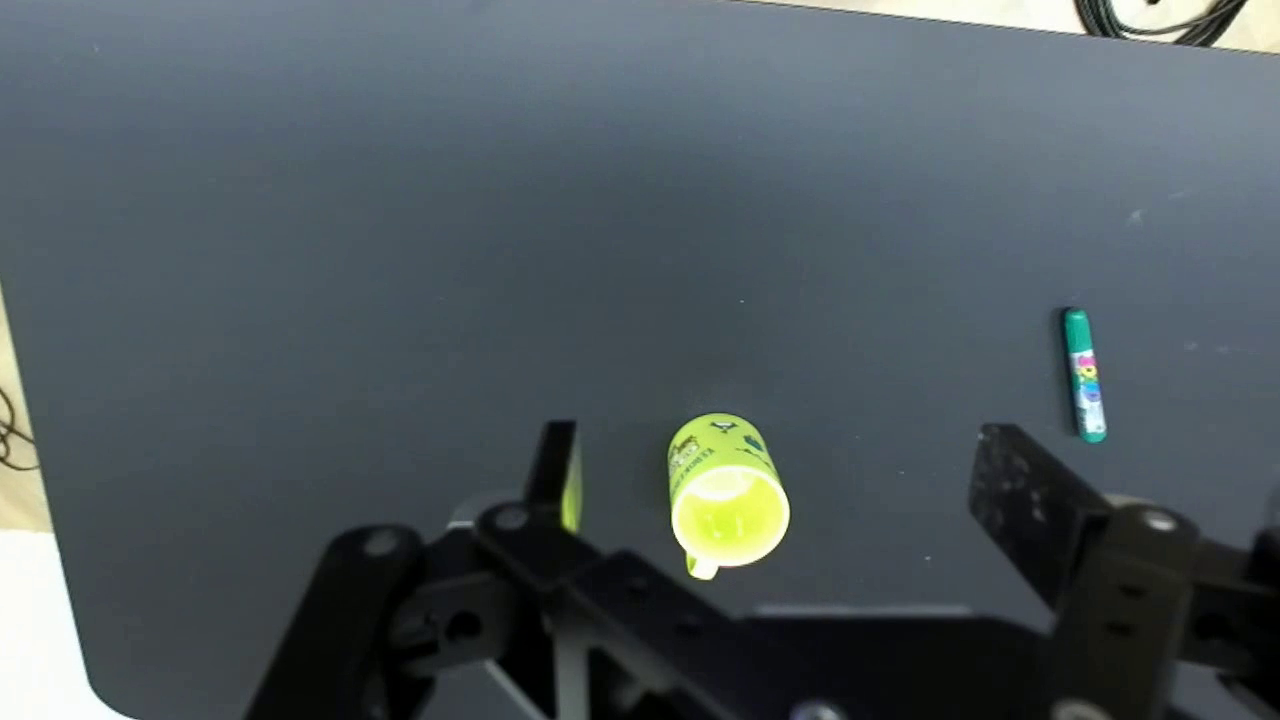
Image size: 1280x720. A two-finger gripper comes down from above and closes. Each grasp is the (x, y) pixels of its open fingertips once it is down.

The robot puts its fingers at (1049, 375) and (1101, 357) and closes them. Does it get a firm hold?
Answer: Yes

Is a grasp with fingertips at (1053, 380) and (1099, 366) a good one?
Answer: Yes

